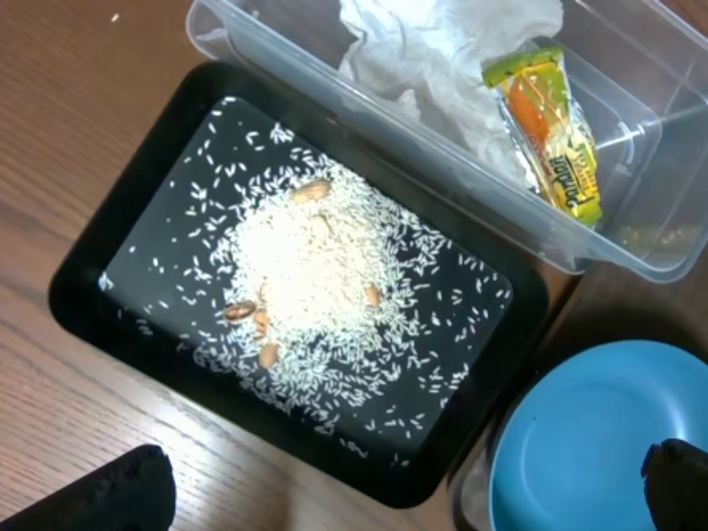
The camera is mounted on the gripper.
Prompt: Of two statements, 'the snack wrapper is left of the centre' and 'the snack wrapper is right of the centre', which is false, the second or the first?
Response: the first

Prompt: Swinging the camera to the left, is the snack wrapper lost from view earlier or later than the middle of the current shot?
Response: earlier

